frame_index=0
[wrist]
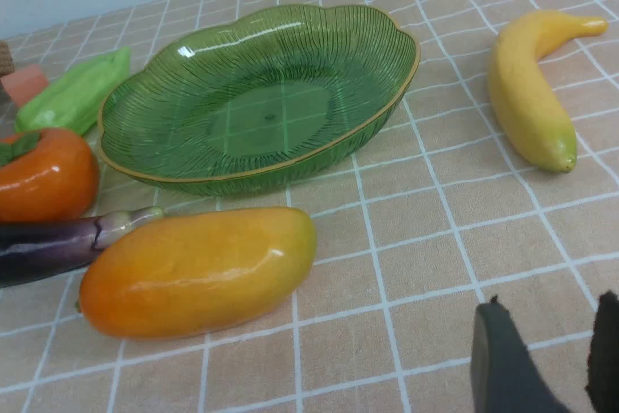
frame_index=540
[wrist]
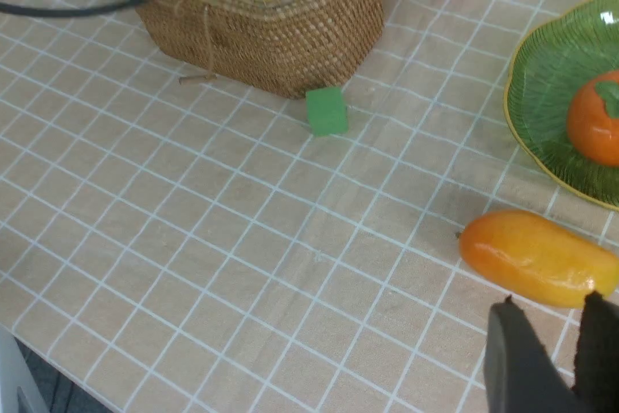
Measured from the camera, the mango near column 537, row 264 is 39 cm away.
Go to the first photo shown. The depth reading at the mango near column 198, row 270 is 25 cm.
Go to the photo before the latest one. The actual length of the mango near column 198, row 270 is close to 12 cm.
